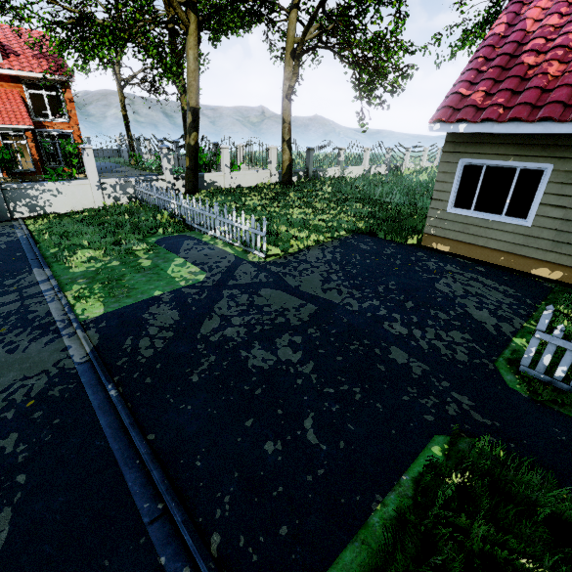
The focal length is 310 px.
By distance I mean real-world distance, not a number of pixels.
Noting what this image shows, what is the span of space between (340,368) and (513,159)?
6910 mm

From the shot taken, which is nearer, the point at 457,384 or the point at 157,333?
the point at 457,384

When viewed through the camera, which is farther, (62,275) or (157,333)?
(62,275)

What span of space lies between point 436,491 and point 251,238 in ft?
24.9

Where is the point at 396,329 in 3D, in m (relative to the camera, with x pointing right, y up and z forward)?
(1.93, -0.76, 5.51)

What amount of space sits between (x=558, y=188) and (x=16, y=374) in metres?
10.8

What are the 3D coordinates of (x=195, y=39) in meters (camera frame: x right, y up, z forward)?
(-3.79, 10.23, 13.06)

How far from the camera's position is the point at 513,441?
3505 mm

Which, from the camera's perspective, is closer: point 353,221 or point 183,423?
point 183,423

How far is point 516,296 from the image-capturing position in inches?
259

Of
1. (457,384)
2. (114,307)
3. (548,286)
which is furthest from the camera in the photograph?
(548,286)

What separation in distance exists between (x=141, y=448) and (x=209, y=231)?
7.75m

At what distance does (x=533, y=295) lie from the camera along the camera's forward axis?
662cm

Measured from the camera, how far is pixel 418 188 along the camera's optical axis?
1741 cm

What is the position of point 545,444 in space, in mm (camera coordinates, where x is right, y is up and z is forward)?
(2863, -1754, 3485)

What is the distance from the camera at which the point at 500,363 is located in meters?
4.73

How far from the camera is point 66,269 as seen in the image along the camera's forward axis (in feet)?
25.3

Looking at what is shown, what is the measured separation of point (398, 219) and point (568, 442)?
8952mm

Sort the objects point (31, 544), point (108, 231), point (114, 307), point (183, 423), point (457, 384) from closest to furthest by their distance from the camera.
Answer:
point (31, 544) → point (183, 423) → point (457, 384) → point (114, 307) → point (108, 231)

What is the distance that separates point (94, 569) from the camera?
7.98 ft

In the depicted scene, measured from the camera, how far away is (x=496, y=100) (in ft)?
24.1

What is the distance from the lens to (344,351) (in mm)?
4878

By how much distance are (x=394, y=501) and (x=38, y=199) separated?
15.3 m
